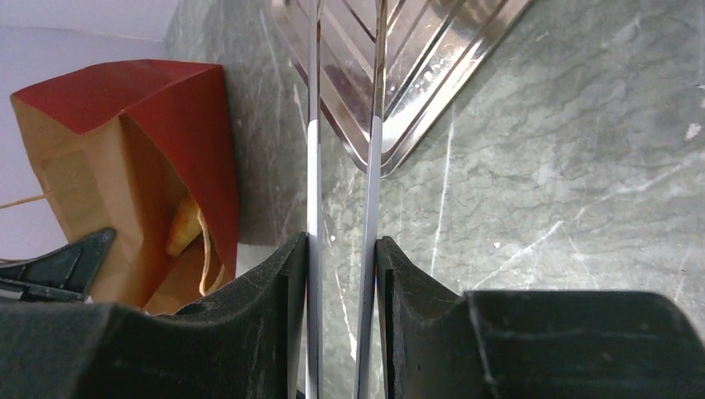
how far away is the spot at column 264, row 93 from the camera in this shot About 46cm
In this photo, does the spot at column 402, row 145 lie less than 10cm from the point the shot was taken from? No
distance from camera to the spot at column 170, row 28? About 73cm
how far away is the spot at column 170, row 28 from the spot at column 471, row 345 About 87cm
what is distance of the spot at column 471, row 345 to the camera About 3cm
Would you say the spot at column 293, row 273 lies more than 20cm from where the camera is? No
